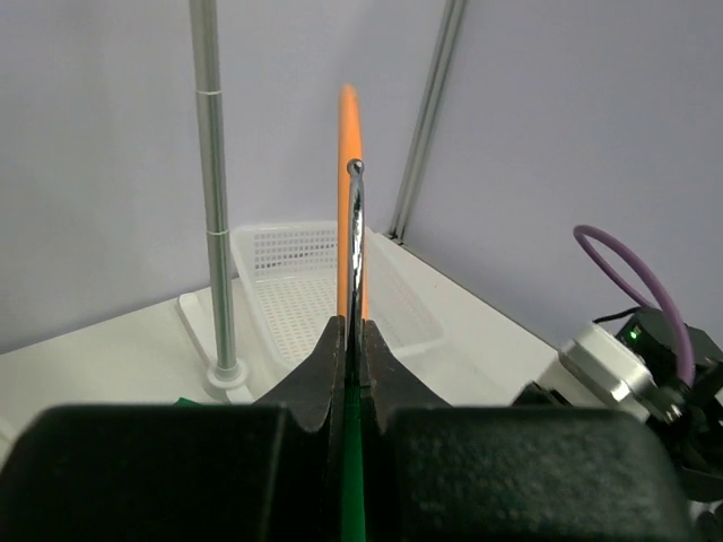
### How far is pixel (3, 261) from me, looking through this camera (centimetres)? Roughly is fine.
53 cm

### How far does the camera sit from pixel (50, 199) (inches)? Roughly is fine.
21 in

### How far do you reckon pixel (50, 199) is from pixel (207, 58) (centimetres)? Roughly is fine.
32 cm

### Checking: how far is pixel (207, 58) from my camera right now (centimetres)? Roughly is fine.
36 cm

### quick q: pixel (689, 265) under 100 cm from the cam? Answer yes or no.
yes

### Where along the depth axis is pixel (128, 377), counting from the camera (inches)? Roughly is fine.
23 in

